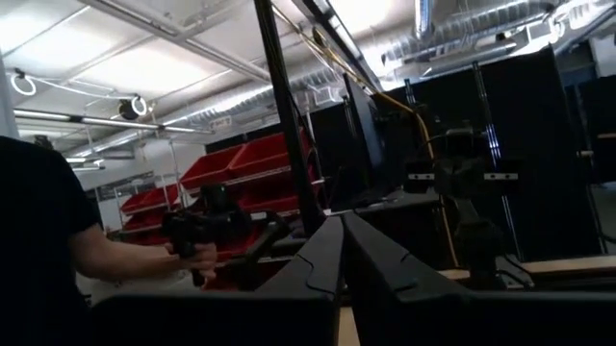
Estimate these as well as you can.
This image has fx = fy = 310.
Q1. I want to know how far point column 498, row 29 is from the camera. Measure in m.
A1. around 4.0 metres

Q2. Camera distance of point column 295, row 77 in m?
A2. around 4.4 metres

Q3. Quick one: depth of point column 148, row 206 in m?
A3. around 4.0 metres

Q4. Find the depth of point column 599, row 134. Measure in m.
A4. around 3.8 metres

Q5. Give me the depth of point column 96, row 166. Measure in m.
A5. around 4.9 metres

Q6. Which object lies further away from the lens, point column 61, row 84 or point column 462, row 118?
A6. point column 61, row 84

